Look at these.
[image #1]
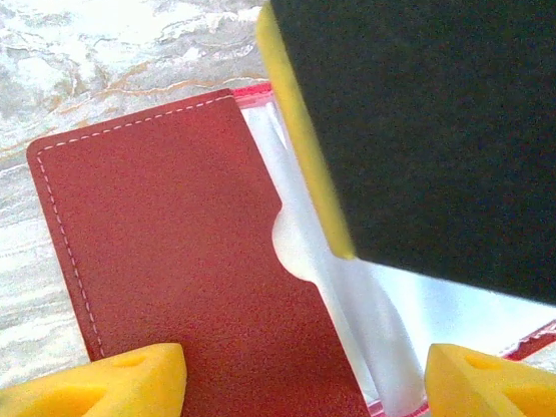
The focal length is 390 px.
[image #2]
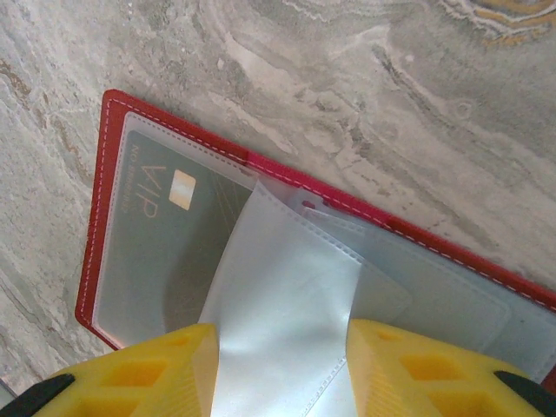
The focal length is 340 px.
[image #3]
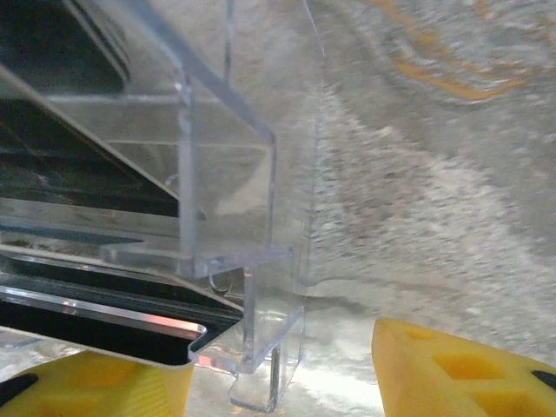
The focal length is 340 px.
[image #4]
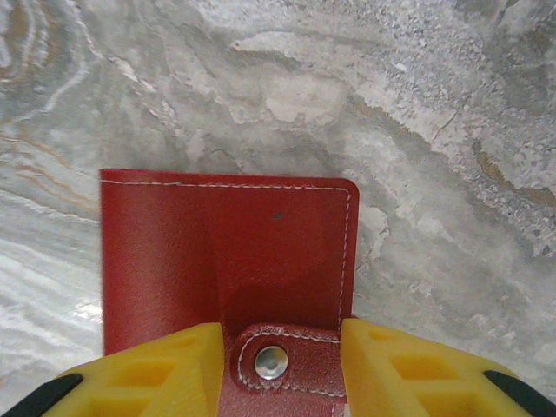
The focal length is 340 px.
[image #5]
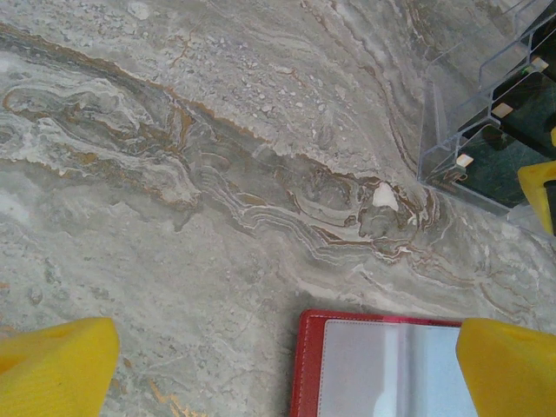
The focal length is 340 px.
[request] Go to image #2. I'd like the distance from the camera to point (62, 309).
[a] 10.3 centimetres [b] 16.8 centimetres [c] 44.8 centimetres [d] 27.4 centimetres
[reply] [b] 16.8 centimetres
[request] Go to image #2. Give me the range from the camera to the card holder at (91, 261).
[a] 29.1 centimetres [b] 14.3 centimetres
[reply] [b] 14.3 centimetres
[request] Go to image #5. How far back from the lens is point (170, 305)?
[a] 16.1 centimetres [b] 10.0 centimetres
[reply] [a] 16.1 centimetres
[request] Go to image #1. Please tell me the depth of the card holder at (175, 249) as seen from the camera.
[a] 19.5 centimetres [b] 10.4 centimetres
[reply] [b] 10.4 centimetres
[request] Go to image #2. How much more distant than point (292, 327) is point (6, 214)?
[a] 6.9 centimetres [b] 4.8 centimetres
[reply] [a] 6.9 centimetres
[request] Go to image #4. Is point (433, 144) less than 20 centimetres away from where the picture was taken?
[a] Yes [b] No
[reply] [a] Yes
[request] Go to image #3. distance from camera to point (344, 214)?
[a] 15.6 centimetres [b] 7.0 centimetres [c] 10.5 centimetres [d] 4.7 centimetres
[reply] [c] 10.5 centimetres
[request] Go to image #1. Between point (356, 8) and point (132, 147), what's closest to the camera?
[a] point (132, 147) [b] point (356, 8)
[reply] [b] point (356, 8)
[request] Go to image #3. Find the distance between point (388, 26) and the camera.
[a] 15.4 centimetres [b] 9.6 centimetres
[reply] [b] 9.6 centimetres
